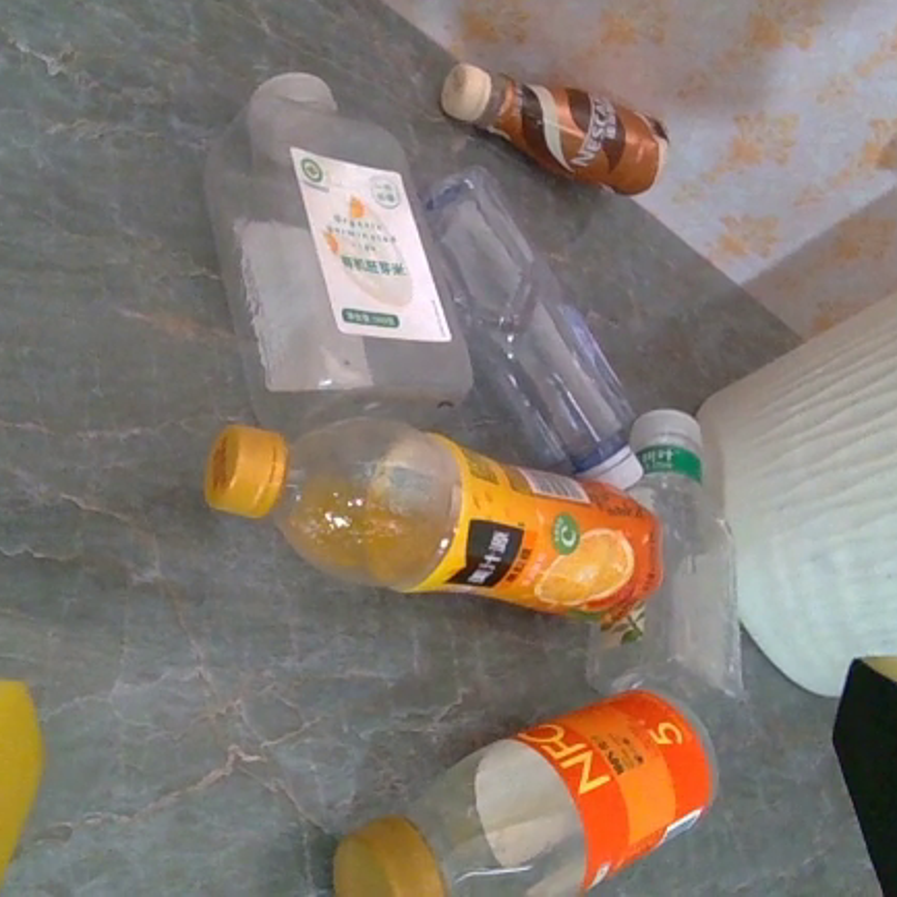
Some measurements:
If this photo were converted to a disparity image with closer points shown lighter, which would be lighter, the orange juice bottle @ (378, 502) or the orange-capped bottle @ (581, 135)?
The orange juice bottle.
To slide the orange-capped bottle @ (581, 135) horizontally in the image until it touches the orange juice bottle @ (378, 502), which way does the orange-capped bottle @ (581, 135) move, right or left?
Left.
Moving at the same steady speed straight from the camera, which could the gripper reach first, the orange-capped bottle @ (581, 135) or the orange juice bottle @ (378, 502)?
The orange juice bottle.
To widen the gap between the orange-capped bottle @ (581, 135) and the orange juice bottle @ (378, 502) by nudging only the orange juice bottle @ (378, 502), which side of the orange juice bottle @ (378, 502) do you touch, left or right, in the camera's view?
Right.
